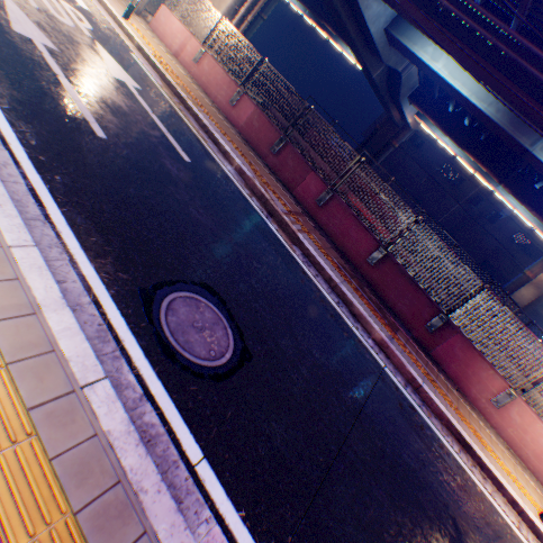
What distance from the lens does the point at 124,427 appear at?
2824 mm

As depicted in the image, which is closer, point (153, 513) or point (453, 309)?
point (153, 513)

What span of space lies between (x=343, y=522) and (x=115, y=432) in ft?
8.93

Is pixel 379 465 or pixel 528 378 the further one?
pixel 528 378

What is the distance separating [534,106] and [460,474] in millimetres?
13158

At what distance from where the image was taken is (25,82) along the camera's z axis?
5269mm

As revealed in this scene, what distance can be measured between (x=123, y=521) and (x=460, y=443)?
23.9 feet

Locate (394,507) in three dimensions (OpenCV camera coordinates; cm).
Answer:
(156, 294, 481)

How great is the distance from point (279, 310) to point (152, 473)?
11.7 feet

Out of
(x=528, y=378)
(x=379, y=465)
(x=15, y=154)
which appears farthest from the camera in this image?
(x=528, y=378)

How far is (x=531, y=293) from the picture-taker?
3489 centimetres

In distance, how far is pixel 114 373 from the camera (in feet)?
10.7

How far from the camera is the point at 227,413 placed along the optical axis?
390 centimetres

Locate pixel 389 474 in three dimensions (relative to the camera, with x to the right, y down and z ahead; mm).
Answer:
(1637, 2769, 5210)

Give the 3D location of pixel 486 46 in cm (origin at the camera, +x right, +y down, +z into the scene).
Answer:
(828, -868, 1282)

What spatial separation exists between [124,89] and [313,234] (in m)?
5.76

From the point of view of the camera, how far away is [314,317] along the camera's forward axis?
686 centimetres

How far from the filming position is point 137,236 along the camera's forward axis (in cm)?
476

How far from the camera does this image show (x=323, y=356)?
240 inches

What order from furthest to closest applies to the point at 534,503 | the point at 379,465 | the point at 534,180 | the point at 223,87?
the point at 534,180 > the point at 223,87 > the point at 534,503 > the point at 379,465

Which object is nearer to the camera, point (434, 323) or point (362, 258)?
point (434, 323)

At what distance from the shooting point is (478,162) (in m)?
28.0

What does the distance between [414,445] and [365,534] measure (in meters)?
2.52
